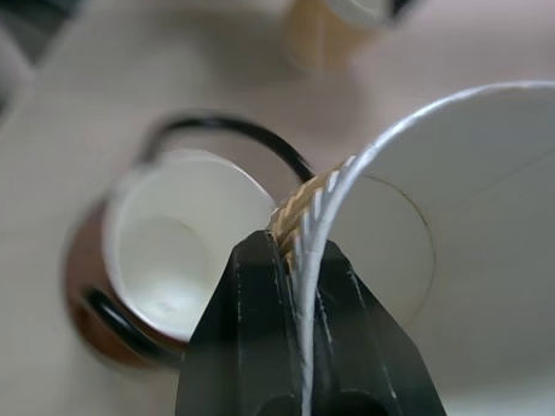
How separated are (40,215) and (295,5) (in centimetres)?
20.2

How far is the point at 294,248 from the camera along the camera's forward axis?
0.245ft

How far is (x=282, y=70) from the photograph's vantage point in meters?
0.334

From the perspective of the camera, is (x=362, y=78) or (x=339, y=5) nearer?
(x=339, y=5)

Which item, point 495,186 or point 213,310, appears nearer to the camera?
point 213,310

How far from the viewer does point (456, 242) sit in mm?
142

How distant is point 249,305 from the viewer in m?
0.066

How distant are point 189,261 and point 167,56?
0.136m

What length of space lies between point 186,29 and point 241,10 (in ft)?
0.148

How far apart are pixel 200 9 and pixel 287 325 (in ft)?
0.992

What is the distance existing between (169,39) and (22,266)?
0.169m

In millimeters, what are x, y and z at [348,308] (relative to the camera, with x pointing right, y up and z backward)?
(10, -14, -67)

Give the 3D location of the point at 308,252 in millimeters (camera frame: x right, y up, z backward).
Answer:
(5, -7, -72)

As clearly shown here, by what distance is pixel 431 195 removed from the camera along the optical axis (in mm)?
135

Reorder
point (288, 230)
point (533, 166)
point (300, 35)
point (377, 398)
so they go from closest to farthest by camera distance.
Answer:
point (377, 398)
point (288, 230)
point (533, 166)
point (300, 35)

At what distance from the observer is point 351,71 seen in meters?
0.358

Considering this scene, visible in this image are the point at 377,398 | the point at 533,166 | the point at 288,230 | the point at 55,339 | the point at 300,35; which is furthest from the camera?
the point at 300,35

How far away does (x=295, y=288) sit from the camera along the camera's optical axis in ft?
0.230

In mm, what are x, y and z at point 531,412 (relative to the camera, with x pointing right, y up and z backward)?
(62, -50, -122)

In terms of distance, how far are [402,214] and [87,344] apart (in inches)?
7.01

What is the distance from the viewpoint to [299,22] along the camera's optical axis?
12.09 inches

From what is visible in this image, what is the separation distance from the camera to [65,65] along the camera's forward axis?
0.900 ft
